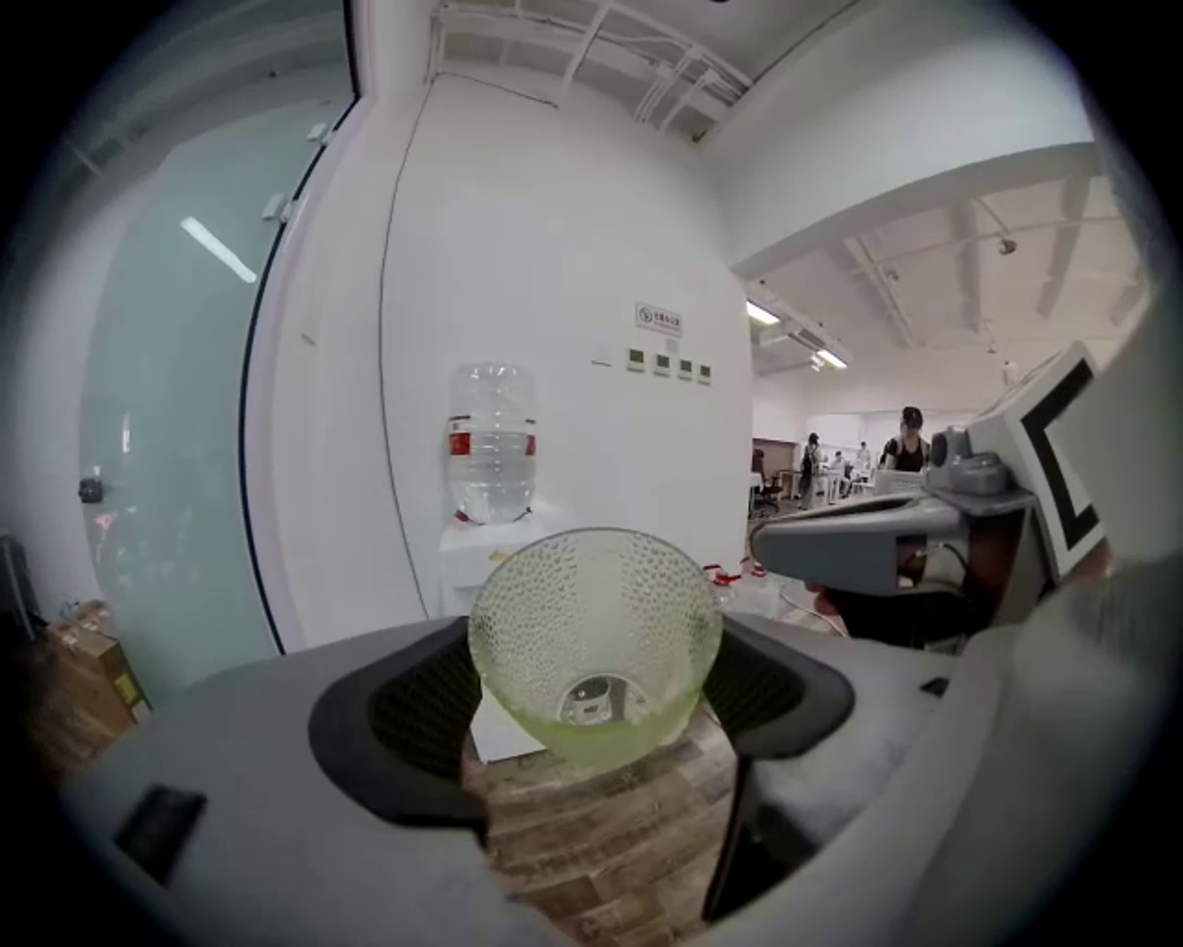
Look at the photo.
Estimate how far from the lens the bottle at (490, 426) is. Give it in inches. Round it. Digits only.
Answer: 27
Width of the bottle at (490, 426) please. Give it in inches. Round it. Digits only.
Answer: 9
